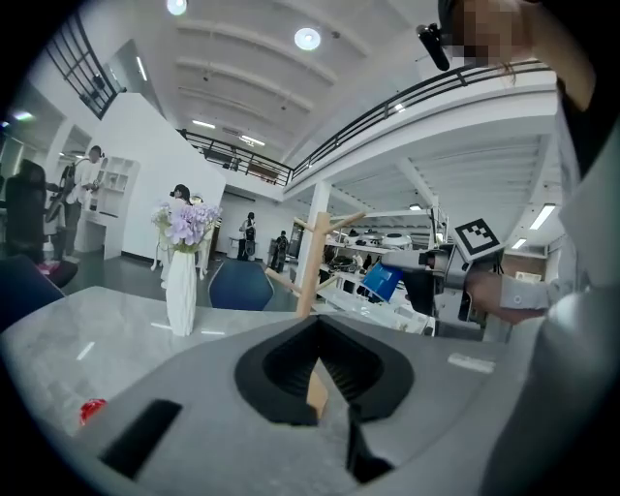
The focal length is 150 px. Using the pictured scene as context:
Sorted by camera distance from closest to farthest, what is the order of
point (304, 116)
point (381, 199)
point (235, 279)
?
point (235, 279), point (381, 199), point (304, 116)

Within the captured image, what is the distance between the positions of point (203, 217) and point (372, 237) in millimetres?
1873

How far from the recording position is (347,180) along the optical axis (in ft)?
10.06

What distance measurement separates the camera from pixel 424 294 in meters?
0.20

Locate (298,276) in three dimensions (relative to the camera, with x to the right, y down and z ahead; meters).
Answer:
(-0.312, 0.619, 2.768)

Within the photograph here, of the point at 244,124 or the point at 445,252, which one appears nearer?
the point at 445,252

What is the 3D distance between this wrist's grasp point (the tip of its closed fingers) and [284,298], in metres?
2.70

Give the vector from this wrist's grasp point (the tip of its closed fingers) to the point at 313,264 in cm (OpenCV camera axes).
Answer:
(-1.0, -2.3, 10.4)

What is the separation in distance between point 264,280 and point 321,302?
2138 mm

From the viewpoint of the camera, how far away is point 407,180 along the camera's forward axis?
95.08 inches

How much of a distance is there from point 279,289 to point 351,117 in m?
5.25

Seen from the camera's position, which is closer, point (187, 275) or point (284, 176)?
point (187, 275)

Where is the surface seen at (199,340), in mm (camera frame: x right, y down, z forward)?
(-289, 240, 269)

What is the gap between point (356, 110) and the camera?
3.29 m

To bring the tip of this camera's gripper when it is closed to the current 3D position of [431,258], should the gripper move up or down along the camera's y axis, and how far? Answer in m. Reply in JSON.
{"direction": "up", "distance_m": 0.033}

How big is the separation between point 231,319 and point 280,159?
8448mm

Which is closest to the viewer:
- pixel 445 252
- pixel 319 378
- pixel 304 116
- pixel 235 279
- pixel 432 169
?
pixel 445 252

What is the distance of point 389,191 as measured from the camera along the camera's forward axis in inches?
119.03

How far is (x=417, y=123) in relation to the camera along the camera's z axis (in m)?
1.18

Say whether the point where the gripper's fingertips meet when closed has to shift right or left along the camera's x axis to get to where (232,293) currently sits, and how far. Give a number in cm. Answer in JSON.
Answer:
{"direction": "left", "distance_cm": 56.5}

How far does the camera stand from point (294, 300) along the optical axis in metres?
2.59

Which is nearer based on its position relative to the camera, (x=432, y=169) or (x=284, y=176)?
(x=432, y=169)

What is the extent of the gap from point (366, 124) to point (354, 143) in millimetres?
968

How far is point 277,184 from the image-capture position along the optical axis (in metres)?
4.98

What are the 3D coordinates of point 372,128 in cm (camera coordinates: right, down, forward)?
(80.6, -163.7, 165.9)

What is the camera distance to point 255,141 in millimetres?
6197

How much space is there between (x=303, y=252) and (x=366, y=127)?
2.70m
